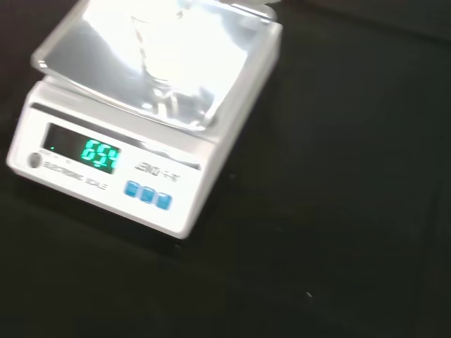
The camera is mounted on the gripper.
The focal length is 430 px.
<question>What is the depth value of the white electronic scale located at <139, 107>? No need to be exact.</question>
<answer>0.38 metres</answer>
